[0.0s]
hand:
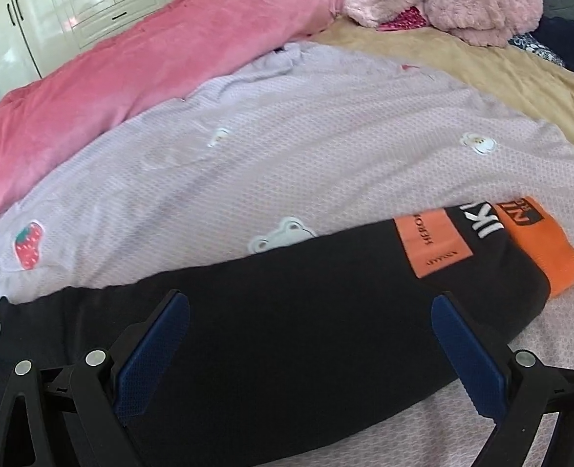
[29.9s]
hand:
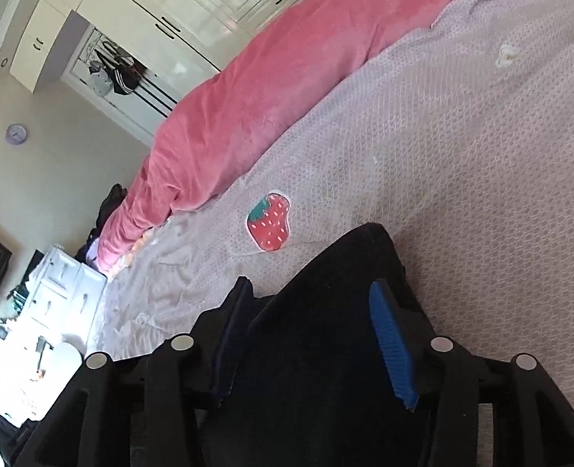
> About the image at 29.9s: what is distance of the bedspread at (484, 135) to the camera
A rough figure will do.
6 inches
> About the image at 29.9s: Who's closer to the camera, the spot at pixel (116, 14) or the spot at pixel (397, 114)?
the spot at pixel (397, 114)
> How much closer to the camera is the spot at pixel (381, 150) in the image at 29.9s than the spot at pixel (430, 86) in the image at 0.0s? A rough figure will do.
3 inches
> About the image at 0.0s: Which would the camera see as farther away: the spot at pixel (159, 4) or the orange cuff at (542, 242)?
the spot at pixel (159, 4)
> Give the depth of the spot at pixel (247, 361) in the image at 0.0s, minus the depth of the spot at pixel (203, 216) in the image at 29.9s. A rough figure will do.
-12 inches
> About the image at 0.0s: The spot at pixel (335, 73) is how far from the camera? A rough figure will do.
14 inches
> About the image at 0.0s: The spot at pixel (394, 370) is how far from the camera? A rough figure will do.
6 inches
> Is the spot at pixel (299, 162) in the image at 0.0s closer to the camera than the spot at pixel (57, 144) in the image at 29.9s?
yes
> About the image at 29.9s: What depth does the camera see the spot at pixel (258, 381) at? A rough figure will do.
7 inches
